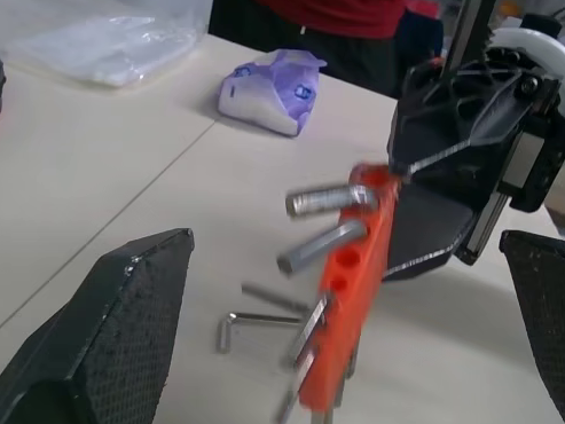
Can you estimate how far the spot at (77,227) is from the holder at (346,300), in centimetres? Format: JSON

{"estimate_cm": 24.4}

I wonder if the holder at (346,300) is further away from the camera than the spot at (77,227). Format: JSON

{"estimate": false}

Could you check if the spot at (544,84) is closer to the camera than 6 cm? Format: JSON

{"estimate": false}

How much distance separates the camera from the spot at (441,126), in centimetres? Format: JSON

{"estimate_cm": 10.3}

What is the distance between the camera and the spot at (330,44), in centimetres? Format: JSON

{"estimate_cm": 82.9}

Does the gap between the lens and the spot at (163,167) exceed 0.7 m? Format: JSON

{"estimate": false}

